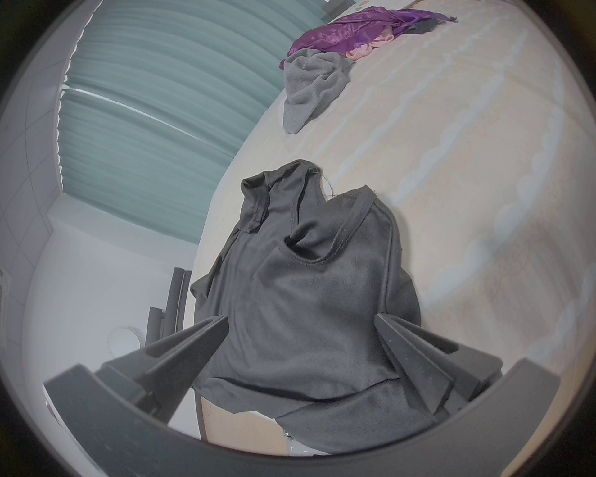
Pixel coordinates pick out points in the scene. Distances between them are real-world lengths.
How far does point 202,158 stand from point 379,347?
187.9 centimetres

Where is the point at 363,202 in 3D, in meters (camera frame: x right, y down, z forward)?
(0.055, -0.030, 0.125)

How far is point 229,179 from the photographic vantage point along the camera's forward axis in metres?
0.882

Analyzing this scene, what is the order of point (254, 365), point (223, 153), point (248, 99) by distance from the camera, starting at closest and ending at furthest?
point (254, 365) → point (248, 99) → point (223, 153)

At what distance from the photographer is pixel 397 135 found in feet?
0.426

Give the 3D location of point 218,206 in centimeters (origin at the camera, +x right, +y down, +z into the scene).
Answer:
(-44.8, -18.0, 84.0)

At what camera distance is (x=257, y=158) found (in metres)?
0.509

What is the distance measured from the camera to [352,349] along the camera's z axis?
0.096 metres

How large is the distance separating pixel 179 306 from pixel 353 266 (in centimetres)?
247.8

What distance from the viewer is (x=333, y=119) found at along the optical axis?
22.6 cm

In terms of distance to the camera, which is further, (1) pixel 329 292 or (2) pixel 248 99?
(2) pixel 248 99

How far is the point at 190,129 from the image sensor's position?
1.139 m

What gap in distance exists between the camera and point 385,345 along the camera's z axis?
8.0 centimetres

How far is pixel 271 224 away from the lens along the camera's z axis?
254mm

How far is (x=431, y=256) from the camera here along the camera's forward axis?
8.7 cm

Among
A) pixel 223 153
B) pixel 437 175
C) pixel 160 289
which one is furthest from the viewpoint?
pixel 160 289

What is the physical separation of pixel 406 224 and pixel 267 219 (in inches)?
8.63

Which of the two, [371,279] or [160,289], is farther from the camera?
[160,289]

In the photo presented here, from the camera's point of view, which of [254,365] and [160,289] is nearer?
[254,365]

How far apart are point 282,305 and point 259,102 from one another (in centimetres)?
160.2

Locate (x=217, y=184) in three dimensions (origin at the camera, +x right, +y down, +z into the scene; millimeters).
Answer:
(-921, -614, 1671)

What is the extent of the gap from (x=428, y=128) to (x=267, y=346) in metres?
0.281

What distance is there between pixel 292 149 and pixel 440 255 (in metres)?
0.311
